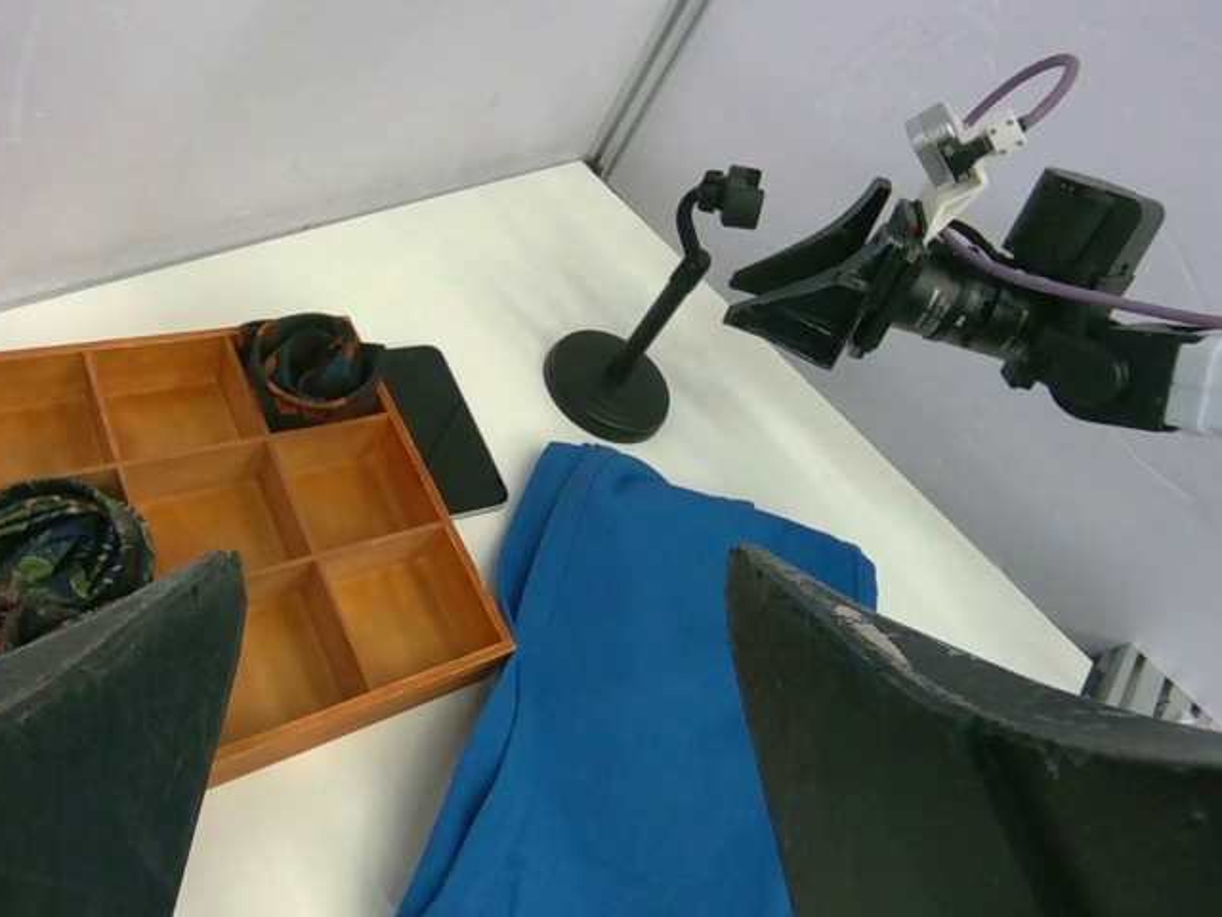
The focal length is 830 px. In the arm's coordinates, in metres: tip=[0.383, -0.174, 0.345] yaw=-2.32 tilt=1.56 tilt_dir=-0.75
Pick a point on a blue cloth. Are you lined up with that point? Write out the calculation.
Blue cloth: pixel (606, 820)
Spot straight below the gripper: (263, 909)
Error right in the image ~ 0.172 m
Error up in the image ~ 0.048 m
Image right, in the arm's axes = (cos(yaw), sin(yaw)) = (cos(-2.32), sin(-2.32)) = (-0.681, -0.732)
Image up, in the arm's axes = (-sin(yaw), cos(yaw)) = (0.732, -0.681)
Move = error right * image right + error up * image up = 0.172 * (-0.681, -0.732) + 0.048 * (0.732, -0.681) = (-0.082, -0.159) m
Target = tip + move = (0.383, -0.174) + (-0.082, -0.159) = (0.301, -0.333) m
Length of the move = sqrt((-0.082)**2 + (-0.159)**2) = 0.179 m
Lined up (within 0.02 m)? 0.179 >= 0.02, so no
